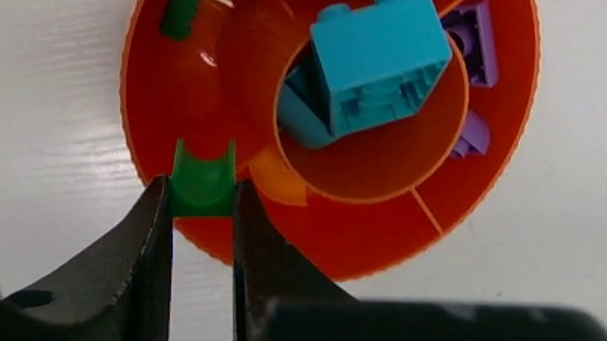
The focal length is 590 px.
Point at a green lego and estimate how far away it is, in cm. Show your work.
Location: (202, 178)
Opposite edges: (170, 178), (235, 178)
Span in pixels = 235 - 170 = 65 px
Physical span: about 1.6 cm
Distance from the camera = focal length * physical span / span in pixels = 590 * 1.6 / 65 = 14.5 cm
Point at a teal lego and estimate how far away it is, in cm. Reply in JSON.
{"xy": [382, 62], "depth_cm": 14.8}
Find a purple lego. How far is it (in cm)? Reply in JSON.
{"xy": [475, 39], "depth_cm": 21.9}
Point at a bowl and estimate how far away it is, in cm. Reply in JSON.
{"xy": [382, 235], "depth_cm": 23.2}
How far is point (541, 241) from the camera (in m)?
0.336
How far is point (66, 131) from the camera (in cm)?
28.2
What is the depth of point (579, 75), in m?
0.314
